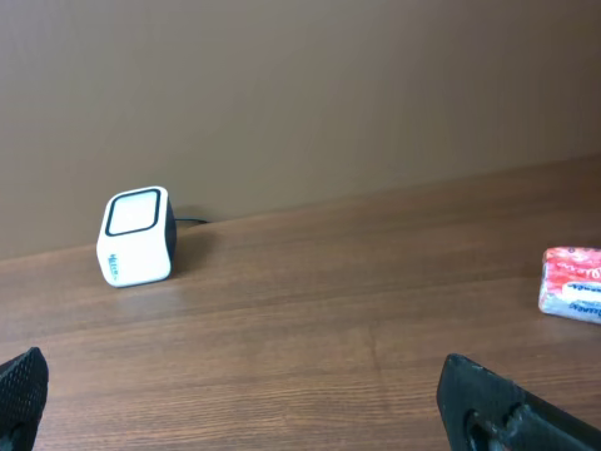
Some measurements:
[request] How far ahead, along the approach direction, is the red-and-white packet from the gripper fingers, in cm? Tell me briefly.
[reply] Around 20.1 centimetres forward.
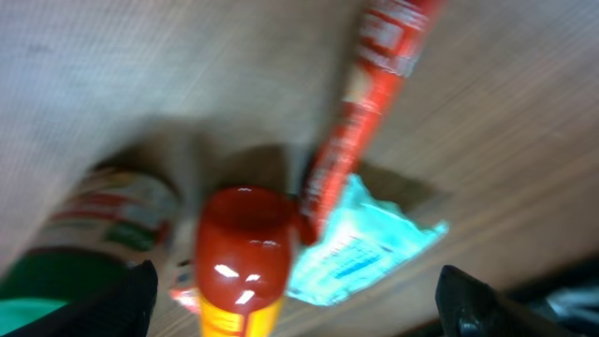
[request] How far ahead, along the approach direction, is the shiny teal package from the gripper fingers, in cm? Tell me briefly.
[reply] Around 7.6 centimetres forward.
